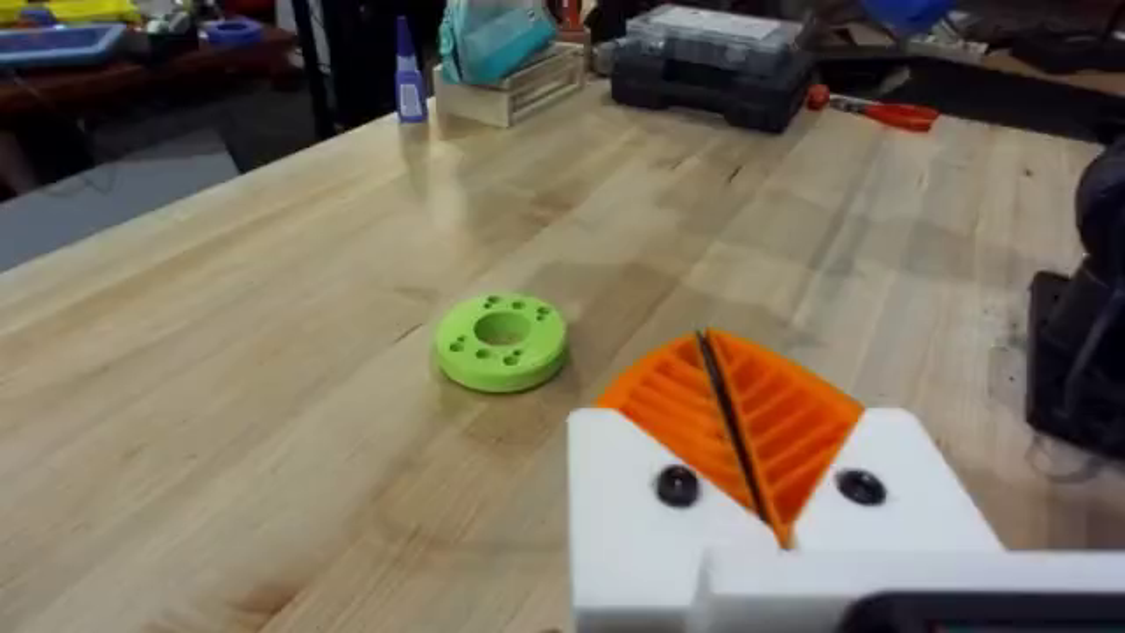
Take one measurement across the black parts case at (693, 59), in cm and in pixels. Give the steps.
Actual size ≈ 24.3 cm
Edges: (617, 44), (806, 81)
Apparent size = √((806 − 617)² + (81 − 44)²) = 193 px
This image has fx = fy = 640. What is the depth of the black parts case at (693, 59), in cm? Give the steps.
Distance from the camera = focal length × actual size / apparent size = 640 × 24.3 / 193 = 80.6 cm
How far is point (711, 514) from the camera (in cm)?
11.0
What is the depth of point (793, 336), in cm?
46.4
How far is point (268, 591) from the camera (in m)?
0.299
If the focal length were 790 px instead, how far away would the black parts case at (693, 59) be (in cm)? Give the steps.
Distance from the camera = focal length × actual size / apparent size = 790 × 24.3 / 193 = 99.5 cm
